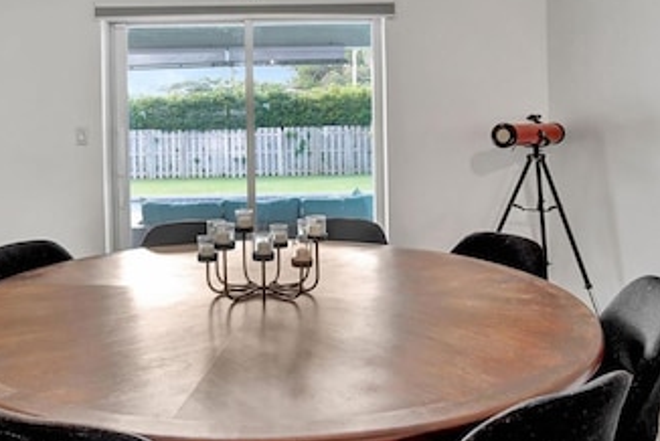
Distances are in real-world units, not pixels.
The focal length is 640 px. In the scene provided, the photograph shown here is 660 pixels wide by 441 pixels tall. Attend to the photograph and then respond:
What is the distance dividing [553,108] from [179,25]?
231 centimetres

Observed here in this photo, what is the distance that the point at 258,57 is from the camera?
12.6ft

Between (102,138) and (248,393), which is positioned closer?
(248,393)

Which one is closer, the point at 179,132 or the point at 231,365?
the point at 231,365

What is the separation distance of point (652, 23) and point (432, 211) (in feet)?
5.05

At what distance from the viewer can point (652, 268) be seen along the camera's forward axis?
3132mm

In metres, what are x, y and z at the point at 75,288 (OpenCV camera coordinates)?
(-0.74, 0.20, 1.82)

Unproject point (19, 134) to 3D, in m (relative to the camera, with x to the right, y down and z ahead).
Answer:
(-1.86, -0.51, 3.58)

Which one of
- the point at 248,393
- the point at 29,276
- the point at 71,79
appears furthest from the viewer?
the point at 71,79

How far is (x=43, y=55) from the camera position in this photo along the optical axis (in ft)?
11.6

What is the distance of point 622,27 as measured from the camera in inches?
126

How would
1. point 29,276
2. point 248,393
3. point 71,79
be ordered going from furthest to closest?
1. point 71,79
2. point 29,276
3. point 248,393

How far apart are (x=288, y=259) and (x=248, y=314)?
678mm

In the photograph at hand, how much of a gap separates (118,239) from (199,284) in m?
2.22

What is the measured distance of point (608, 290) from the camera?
11.6 ft

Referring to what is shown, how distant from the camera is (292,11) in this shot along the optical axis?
3718 mm

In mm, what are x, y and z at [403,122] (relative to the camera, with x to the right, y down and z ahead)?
(431, -602, 3908)

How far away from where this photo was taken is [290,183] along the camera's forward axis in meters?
4.03

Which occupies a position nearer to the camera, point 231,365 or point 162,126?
point 231,365

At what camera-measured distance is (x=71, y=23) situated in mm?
3543

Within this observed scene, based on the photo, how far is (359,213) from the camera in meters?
4.11

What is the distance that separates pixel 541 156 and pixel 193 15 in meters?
2.14

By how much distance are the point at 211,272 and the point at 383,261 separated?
0.57 metres
